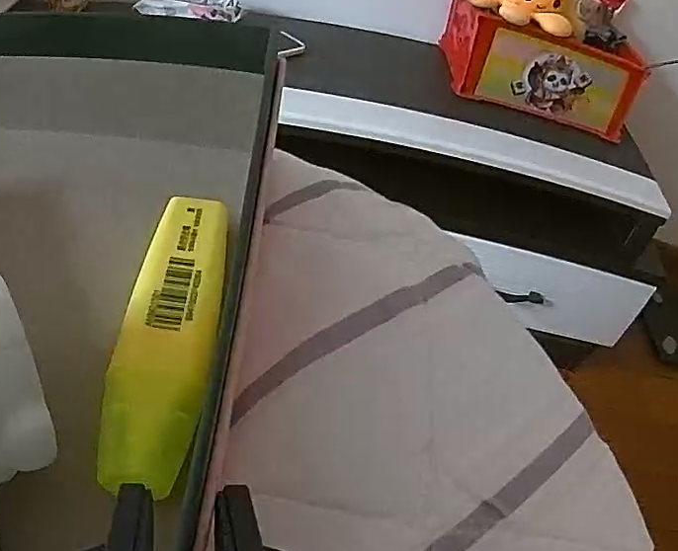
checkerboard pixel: not in view
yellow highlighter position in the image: (162, 349)
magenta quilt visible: no
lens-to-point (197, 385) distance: 14.1 centimetres
